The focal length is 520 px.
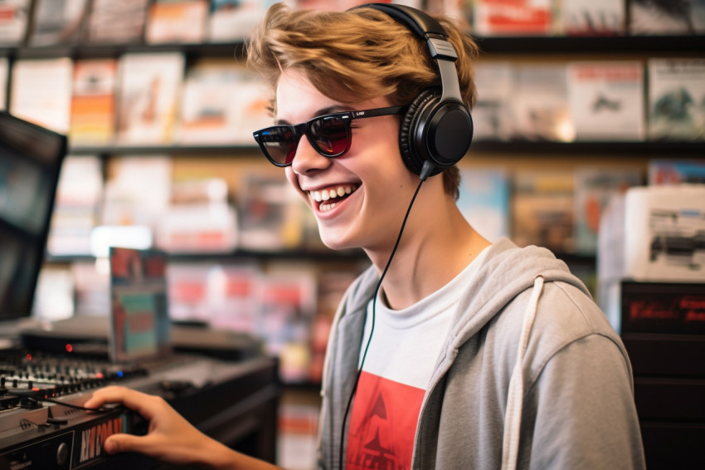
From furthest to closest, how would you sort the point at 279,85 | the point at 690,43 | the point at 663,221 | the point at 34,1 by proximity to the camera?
the point at 34,1
the point at 690,43
the point at 663,221
the point at 279,85

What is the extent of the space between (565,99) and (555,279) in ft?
5.56

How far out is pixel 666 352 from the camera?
1032mm

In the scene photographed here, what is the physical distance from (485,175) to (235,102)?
1.21m

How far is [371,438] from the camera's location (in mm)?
950

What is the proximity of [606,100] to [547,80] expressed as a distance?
253 mm

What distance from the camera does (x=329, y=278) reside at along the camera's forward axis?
2363 mm

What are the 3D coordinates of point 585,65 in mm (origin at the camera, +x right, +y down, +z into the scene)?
(992, -723, 2211)

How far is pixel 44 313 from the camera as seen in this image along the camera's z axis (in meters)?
2.54

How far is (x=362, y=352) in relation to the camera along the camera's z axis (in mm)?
1096

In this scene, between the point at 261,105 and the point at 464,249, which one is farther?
the point at 261,105

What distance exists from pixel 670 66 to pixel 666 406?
66.3 inches

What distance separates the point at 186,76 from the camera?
2.51m

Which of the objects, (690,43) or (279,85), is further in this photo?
(690,43)

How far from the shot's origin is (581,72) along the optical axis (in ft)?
7.25

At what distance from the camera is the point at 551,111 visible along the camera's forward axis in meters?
2.21

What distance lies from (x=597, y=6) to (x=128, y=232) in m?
2.30

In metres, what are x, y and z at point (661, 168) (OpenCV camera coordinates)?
(1.28, -0.28, 2.15)

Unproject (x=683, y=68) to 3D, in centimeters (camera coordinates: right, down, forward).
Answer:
(137, -69, 214)

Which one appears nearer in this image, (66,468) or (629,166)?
(66,468)

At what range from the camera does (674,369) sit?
3.37 ft

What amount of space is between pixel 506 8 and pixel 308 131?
1.68 meters

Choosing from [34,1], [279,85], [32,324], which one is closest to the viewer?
[279,85]
